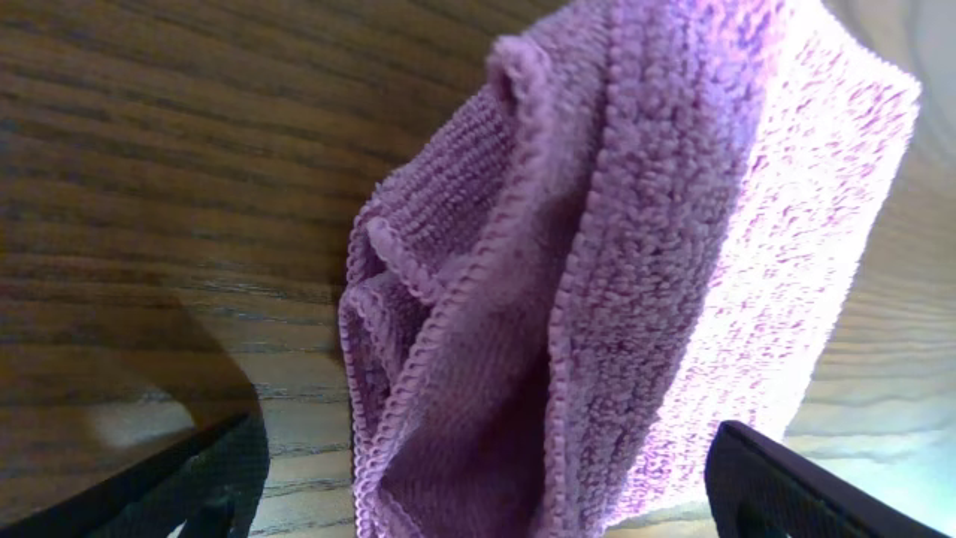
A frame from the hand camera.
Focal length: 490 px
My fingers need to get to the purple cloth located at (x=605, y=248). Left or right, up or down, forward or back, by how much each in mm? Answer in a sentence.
To land the fingertips on the purple cloth located at (x=605, y=248), translate the gripper 18 mm to the right, 46 mm up and 10 mm back.
